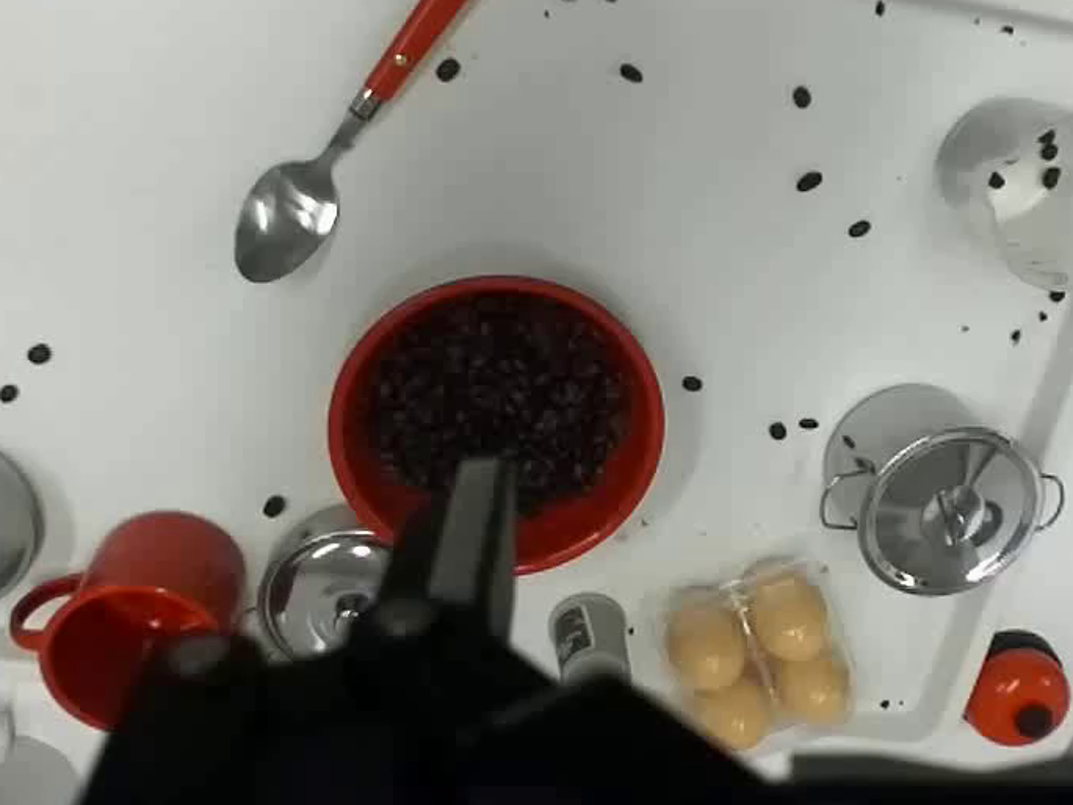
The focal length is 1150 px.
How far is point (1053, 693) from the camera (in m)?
0.700
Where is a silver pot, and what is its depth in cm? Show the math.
Position in the image: (937, 492)
Edge pixels: (837, 424), (1010, 561)
Apparent size = sqrt((1010 - 837)^2 + (561 - 424)^2) = 221 px
Real size ≈ 11.5 cm
Depth = focal length * real size / apparent size = 1150 * 11.5 / 221 = 59.8 cm
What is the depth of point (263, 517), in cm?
62.6
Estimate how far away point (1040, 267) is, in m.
0.537
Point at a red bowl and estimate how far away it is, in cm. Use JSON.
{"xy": [567, 527], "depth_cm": 58.9}
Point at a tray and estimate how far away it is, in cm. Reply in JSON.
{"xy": [149, 49], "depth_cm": 52.6}
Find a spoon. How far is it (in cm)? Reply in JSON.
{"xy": [289, 210], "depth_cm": 55.9}
